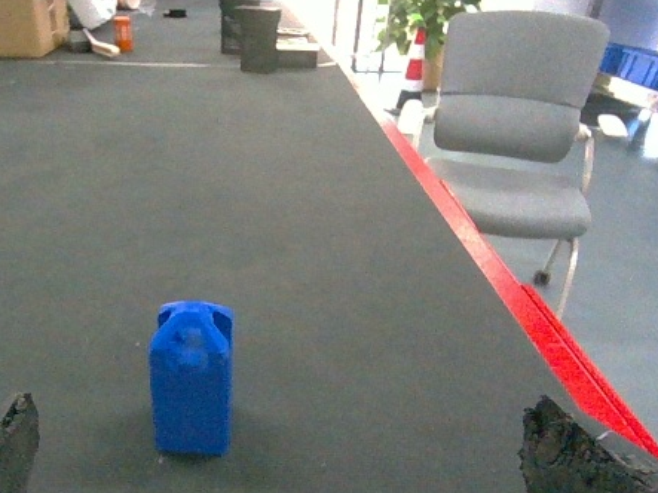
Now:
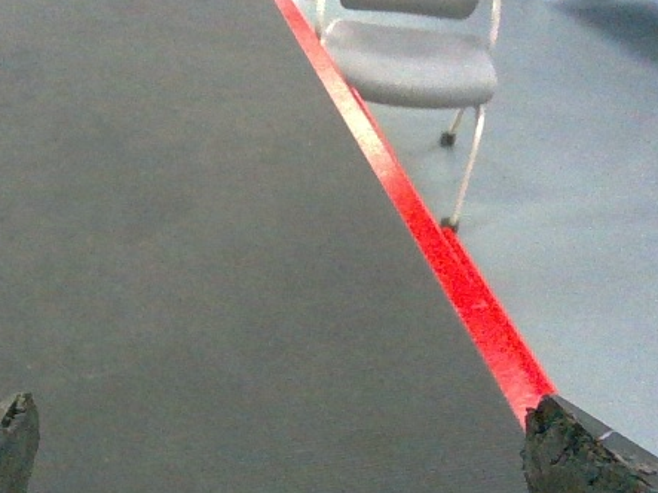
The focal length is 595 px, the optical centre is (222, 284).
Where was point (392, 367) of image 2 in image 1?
[469, 380]
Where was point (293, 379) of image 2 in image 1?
[372, 378]
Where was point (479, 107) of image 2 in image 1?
[572, 241]
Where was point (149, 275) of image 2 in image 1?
[247, 292]
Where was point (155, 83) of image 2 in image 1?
[263, 166]
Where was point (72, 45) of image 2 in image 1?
[195, 137]
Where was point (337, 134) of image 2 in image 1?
[426, 212]
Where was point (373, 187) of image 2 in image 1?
[457, 249]
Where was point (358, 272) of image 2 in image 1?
[439, 309]
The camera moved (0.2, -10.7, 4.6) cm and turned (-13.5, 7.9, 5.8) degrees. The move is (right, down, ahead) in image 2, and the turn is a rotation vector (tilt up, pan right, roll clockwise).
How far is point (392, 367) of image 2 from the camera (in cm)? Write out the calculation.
Match in image 1: (469, 380)
Lens distortion: small
Without the rotation = (469, 380) rotated by (13.5, -7.9, -5.8) degrees = (377, 218)
Disparity in y = 218 - 367 = -149 px
Pixels from centre = 218 - 284 = -66 px
Depth = (focal length * move down - pixels from centre * move ahead) / disparity = (595 * (-10.7) - (-66) * 4.6) / (-149) = (-6366.5 - (-303.6)) / (-149) = -6062.9 / (-149) = 40.7 cm
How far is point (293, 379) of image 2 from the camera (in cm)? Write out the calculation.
Match in image 1: (372, 378)
Lens distortion: small
Without the rotation = (372, 378) rotated by (13.5, -7.9, -5.8) degrees = (288, 225)
Disparity in y = 225 - 379 = -154 px
Pixels from centre = 225 - 284 = -59 px
Depth = (focal length * move down - pixels from centre * move ahead) / disparity = (595 * (-10.7) - (-59) * 4.6) / (-154) = (-6366.5 - (-271.4)) / (-154) = -6095.1 / (-154) = 39.6 cm
